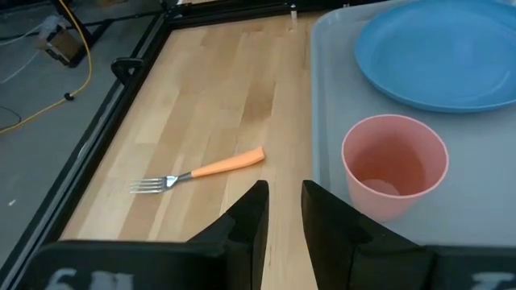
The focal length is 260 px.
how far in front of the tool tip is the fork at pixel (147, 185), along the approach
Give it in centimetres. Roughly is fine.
26 centimetres
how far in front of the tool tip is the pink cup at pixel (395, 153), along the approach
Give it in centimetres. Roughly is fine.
15 centimetres
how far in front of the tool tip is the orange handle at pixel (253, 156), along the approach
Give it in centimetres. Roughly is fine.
25 centimetres
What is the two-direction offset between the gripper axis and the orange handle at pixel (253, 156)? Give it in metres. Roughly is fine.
Left 0.02 metres / down 0.08 metres
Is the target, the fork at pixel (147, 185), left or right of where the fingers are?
Left
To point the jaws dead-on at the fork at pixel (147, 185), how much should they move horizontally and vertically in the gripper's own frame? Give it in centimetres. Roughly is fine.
Left 19 centimetres / down 14 centimetres
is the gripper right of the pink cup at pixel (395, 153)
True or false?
False
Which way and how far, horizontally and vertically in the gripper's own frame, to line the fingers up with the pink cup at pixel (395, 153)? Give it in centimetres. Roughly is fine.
Right 13 centimetres / down 4 centimetres
